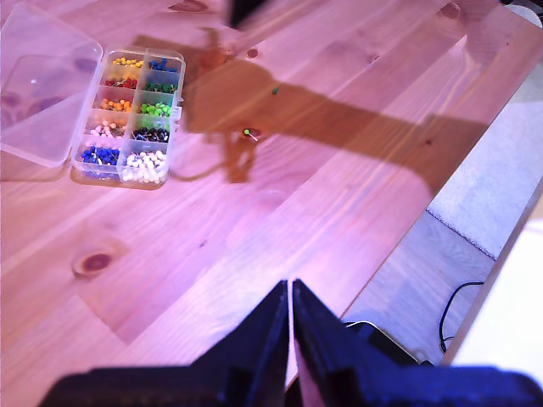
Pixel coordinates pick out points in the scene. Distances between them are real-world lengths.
The direct distance between the spot at column 86, row 104 and the spot at column 56, row 244 works out to 11.2 cm.
Along the camera's viewing axis, the spot at column 86, row 104 is 29.4 cm out.
A string stretched from the spot at column 133, row 374 to the spot at column 131, row 141 would measure 25.0 cm.
The vector from the spot at column 193, row 278 to the spot at column 102, row 176 has a length of 10.1 cm.
Of the spot at column 133, row 374 and the spot at column 102, row 176, the one in front from the camera's view is the spot at column 133, row 374.
From the lens, the spot at column 131, row 141 is about 28.1 cm away.
